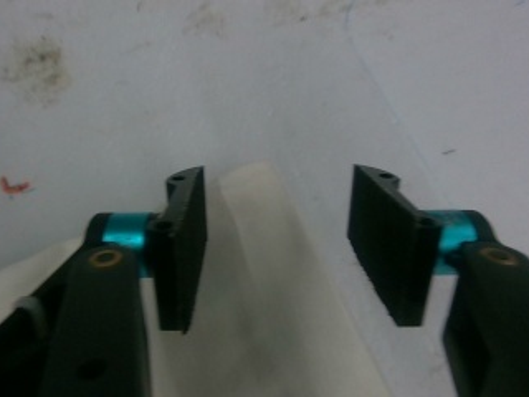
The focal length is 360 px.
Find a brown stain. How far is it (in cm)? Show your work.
Position in the image: (38, 62)
Edge pixels: (19, 90), (58, 44)
Size in pixels = √((58 − 19)² + (90 − 44)²) = 60 px
True size ≈ 2.6 cm
Distance from the camera = focal length × true size ÷ size in pixels = 360 × 2.6 ÷ 60 = 15.6 cm
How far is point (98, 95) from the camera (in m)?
0.148
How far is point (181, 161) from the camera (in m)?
0.140
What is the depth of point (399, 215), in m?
0.080
